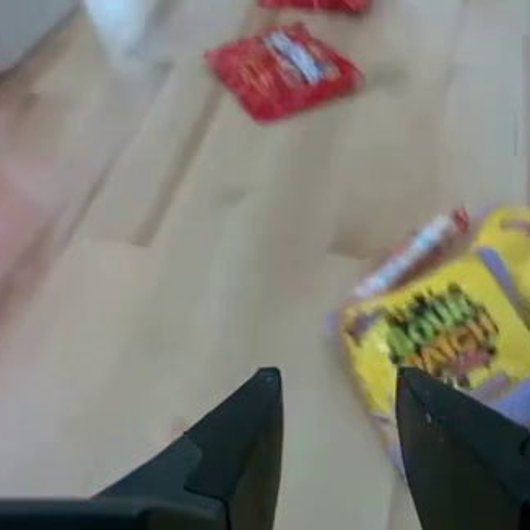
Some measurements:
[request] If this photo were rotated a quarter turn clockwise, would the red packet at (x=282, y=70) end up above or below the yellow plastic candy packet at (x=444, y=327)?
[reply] Above.
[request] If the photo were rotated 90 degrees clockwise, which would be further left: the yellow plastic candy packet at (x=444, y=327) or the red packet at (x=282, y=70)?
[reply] The yellow plastic candy packet.
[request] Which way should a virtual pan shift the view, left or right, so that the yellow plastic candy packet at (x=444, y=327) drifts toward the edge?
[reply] Left.
